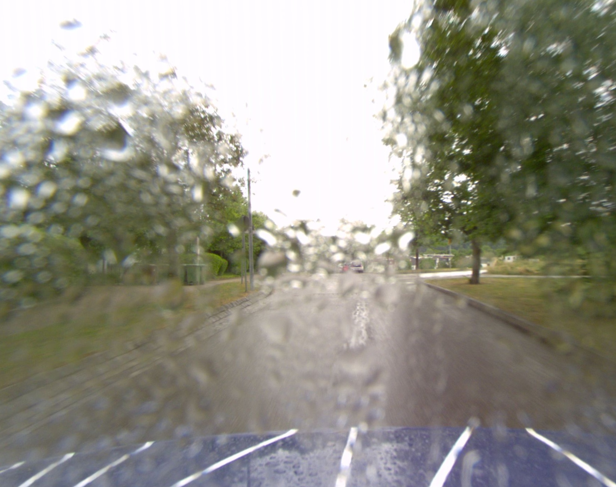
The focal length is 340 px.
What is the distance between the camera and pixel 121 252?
33.0 meters

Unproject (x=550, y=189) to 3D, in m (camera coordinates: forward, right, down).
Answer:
(5.62, 4.41, -0.99)

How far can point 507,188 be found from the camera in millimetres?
7214

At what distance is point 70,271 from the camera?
12591 mm

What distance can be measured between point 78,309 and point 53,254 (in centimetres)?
206

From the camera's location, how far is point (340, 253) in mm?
65338

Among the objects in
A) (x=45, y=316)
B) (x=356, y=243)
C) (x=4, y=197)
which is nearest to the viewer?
(x=45, y=316)

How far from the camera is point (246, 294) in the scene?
1236 centimetres

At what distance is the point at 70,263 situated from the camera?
1265 centimetres

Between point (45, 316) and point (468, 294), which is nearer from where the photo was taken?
point (45, 316)

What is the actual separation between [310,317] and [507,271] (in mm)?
16322

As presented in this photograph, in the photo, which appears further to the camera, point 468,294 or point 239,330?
point 468,294

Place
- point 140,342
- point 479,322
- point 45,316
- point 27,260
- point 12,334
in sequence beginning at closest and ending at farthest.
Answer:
1. point 140,342
2. point 479,322
3. point 12,334
4. point 45,316
5. point 27,260

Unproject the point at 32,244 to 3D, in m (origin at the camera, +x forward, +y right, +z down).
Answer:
(11.16, -7.79, 0.06)

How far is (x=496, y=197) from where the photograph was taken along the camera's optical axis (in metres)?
6.85

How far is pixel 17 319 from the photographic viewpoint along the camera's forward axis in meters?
9.67

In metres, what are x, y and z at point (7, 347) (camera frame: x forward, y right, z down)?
(6.06, -4.63, 1.66)

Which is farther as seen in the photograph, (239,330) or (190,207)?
(190,207)

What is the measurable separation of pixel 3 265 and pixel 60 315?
179cm

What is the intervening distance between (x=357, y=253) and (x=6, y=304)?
149ft

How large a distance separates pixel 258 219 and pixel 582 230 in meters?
33.8

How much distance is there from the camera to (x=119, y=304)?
11.9m

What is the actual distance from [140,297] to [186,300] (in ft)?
11.3
